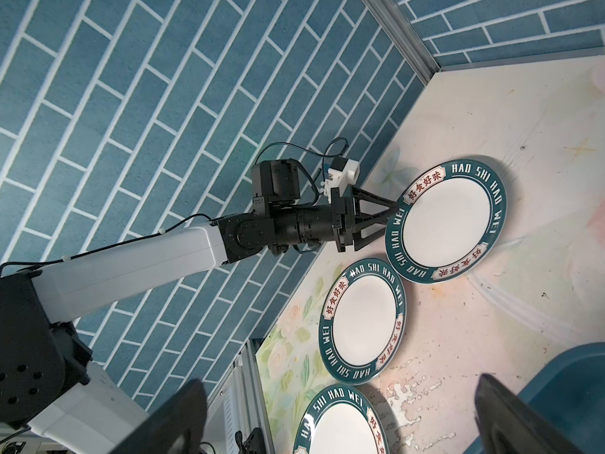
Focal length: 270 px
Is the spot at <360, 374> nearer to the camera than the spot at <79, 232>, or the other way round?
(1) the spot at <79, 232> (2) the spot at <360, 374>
2
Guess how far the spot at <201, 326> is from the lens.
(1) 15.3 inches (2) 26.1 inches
2
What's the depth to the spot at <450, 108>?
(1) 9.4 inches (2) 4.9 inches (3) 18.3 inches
3
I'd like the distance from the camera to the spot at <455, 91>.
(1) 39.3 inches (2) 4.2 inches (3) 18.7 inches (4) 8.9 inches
3
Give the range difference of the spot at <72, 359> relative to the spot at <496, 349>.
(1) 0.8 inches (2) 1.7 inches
2
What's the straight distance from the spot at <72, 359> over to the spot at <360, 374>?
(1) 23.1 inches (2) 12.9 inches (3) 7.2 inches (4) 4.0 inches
2
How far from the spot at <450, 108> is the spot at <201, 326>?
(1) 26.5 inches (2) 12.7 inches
1
